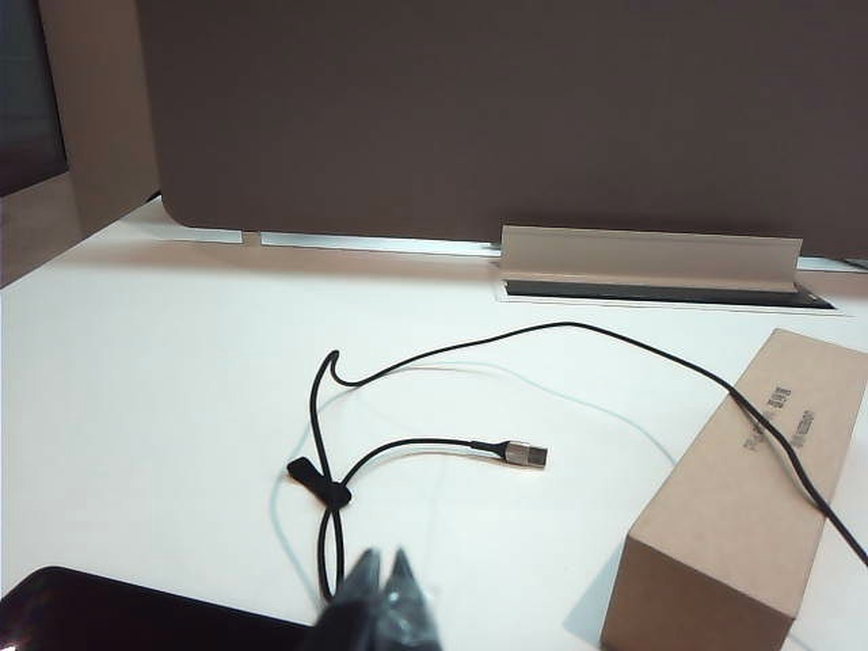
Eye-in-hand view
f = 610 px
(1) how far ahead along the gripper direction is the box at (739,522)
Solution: Approx. 13.2 cm
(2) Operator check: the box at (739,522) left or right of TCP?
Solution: Right
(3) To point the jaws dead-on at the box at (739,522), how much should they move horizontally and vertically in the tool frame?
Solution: 13.7 cm to the right / 12.7 cm down
